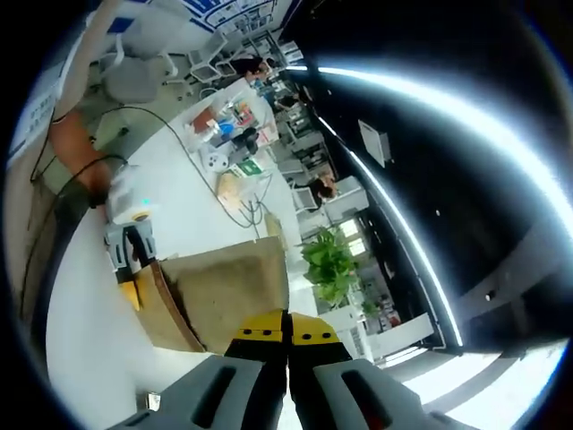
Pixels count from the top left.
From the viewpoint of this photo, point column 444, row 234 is 2.6m away.
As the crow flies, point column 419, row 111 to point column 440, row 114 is 0.4m.
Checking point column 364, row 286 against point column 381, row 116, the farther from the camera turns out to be point column 364, row 286.
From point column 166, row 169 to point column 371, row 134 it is 3.9m.
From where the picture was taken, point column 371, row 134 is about 3.4m away.
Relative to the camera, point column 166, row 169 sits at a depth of 0.4m.
